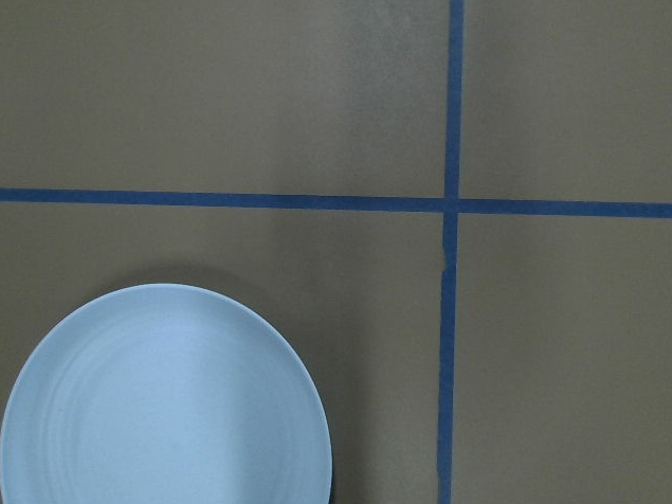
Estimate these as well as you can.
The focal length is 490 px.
[INFO] distance camera to the point at (259, 266): 14.0 inches
[INFO] estimated depth of the point at (5, 351): 14.5 inches
[INFO] the point at (312, 186) observed depth: 14.0 inches
[INFO] real distance the point at (282, 64) to the point at (266, 337): 7.9 inches
